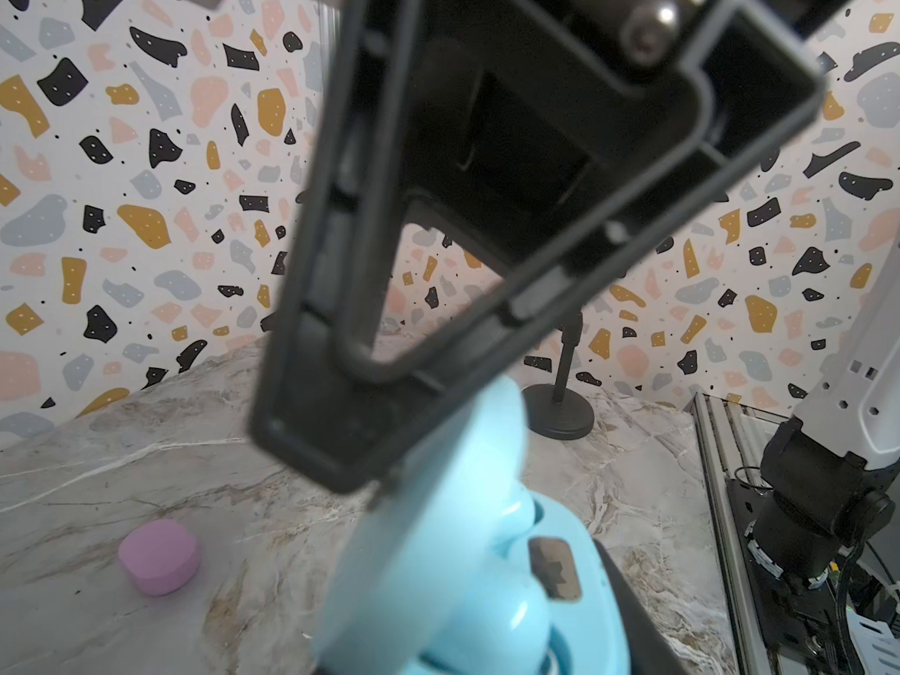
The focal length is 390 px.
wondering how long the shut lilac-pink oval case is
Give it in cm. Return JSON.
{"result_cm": 6.1}
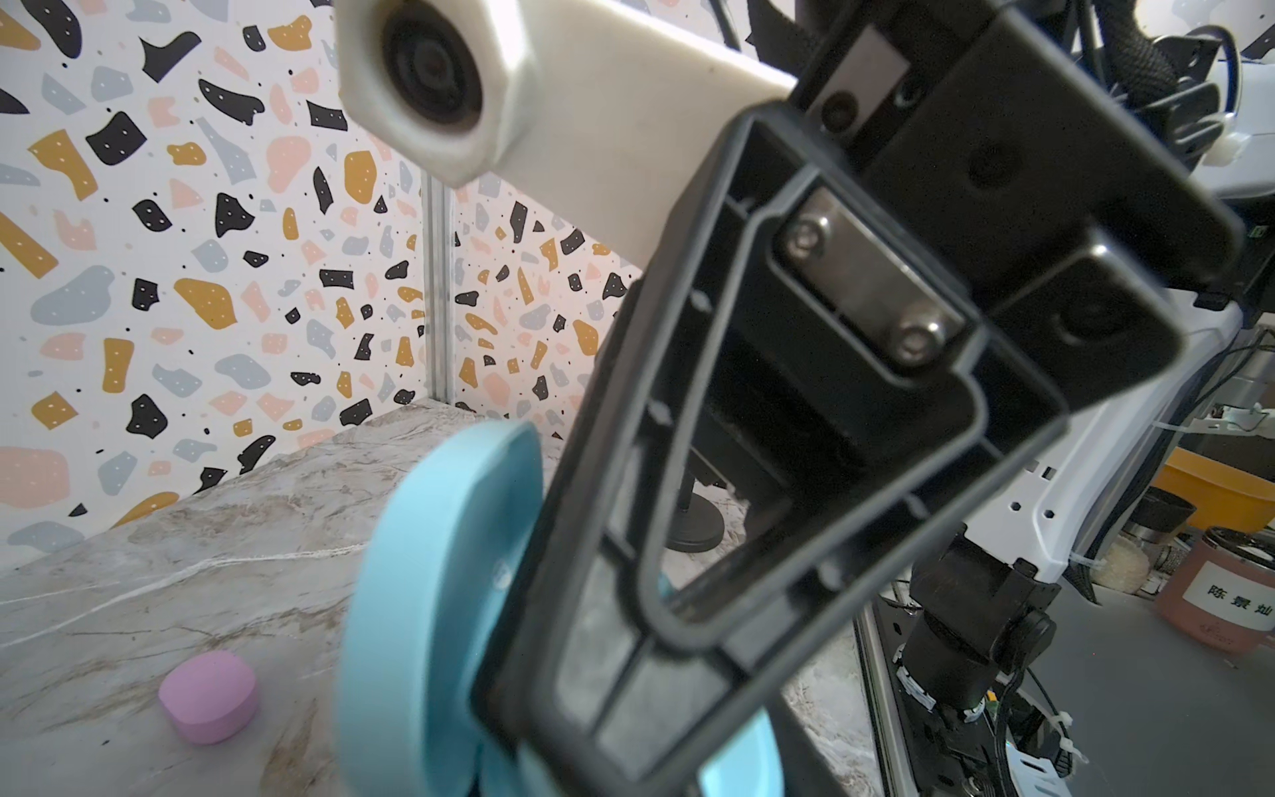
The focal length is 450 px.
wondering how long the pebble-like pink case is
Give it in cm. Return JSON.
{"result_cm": 6.0}
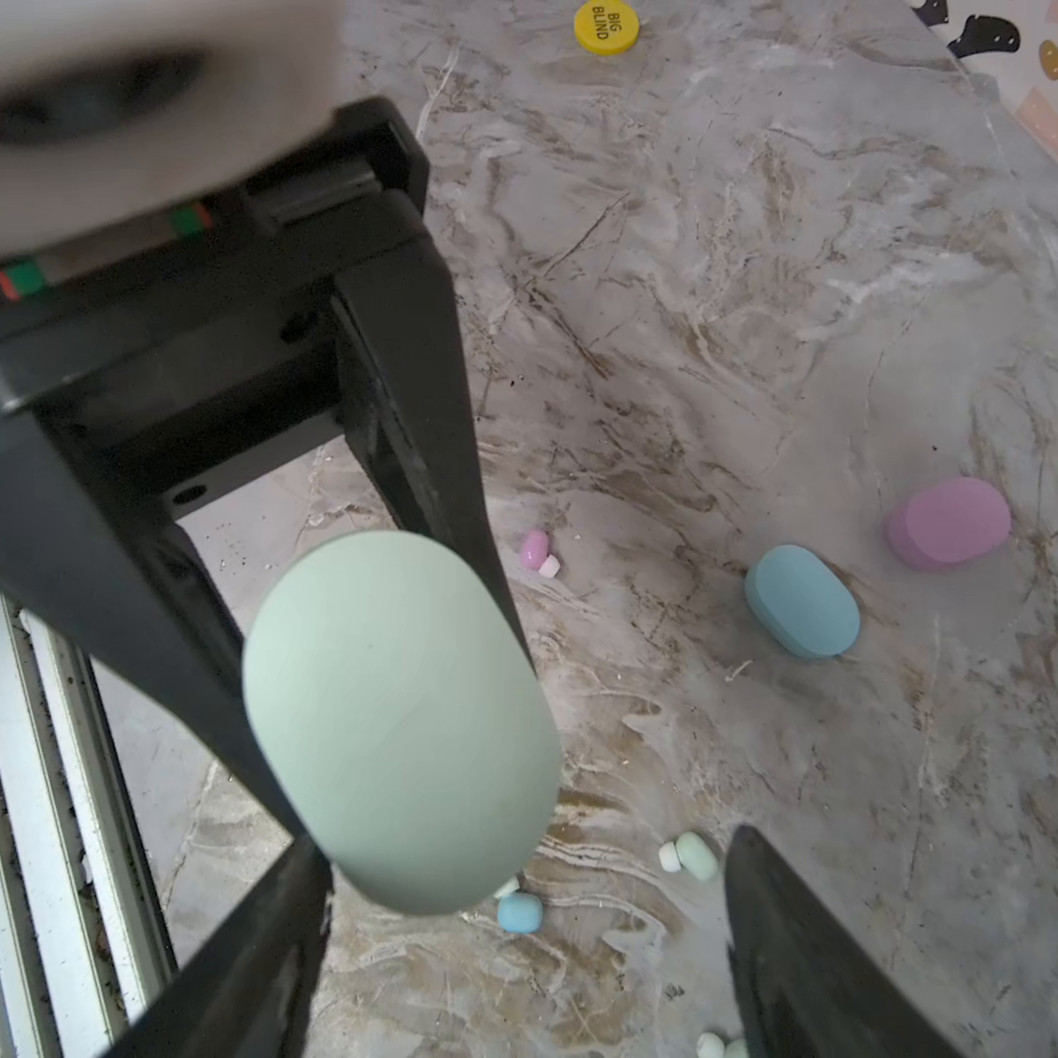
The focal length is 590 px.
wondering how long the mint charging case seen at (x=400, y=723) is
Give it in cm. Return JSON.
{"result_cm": 5.8}
